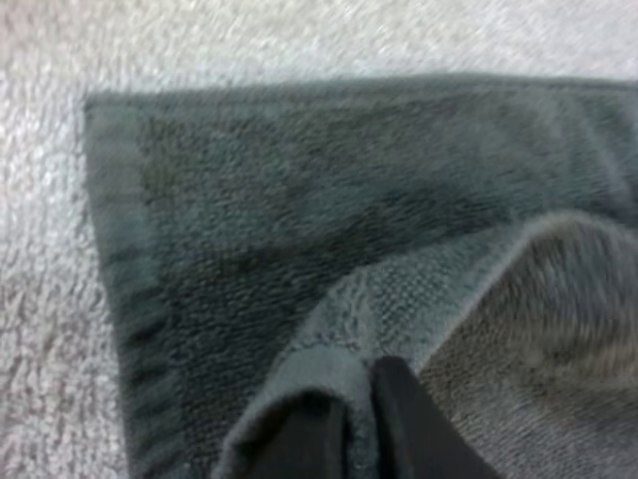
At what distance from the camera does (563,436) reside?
15.2cm

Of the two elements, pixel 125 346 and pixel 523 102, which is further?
pixel 523 102

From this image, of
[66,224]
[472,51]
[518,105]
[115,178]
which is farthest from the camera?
[472,51]

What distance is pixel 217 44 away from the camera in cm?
14.4

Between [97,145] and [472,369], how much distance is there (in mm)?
93

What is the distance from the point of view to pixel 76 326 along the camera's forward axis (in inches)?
4.97

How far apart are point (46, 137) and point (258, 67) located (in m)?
0.052

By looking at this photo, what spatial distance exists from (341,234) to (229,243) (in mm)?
25

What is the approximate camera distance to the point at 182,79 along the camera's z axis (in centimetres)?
14.0

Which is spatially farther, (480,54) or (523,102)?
(480,54)

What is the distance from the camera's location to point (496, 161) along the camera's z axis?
148 millimetres

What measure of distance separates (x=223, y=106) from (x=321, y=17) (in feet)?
0.202

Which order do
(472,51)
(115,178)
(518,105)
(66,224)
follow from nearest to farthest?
1. (115,178)
2. (66,224)
3. (518,105)
4. (472,51)

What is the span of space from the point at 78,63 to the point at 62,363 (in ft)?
0.204

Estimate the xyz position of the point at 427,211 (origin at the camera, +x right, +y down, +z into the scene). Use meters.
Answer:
(0.022, -0.009, 0.139)

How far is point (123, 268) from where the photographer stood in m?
0.104

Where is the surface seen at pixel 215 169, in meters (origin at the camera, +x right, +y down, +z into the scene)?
(-0.022, -0.015, 0.114)

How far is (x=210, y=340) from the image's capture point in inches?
4.29

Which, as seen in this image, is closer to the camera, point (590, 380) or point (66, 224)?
point (66, 224)

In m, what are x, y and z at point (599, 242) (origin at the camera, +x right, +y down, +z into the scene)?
(0.070, -0.002, 0.159)

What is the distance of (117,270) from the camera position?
0.340 feet

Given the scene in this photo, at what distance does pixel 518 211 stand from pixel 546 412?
0.050m

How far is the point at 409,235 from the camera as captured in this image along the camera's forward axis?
13.5 centimetres
